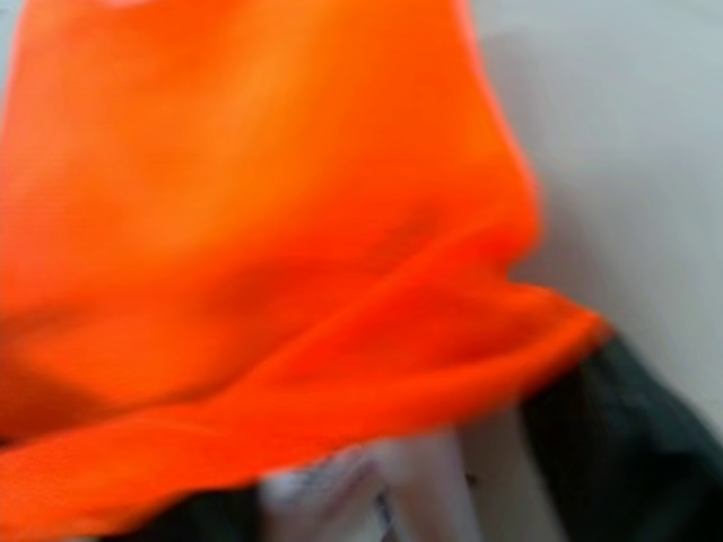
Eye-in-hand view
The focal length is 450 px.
Estimate how far from the lens the white tube near 373,497 is. I need it in cm.

roughly 7.6 cm

Estimate depth: the spot at pixel 591,333. I need it in cm.

roughly 7.0 cm

What's the distance to the spot at pixel 693,428 from the camera position in cm?

roughly 6.3 cm

For this image, determine the depth of the spot at pixel 306,482. I need it in cm.

roughly 7.7 cm

How far away from the viewer does the spot at pixel 397,490 sit in cm?

roughly 7.5 cm

Depth estimate for the spot at pixel 287,525, please. I need it in cm.

roughly 7.6 cm

At what distance from the camera does the spot at pixel 331,496 appear in cm?

roughly 7.7 cm

Between the white tube near 373,497 and the spot at pixel 693,428, how far is it in cm?

roughly 5.0 cm

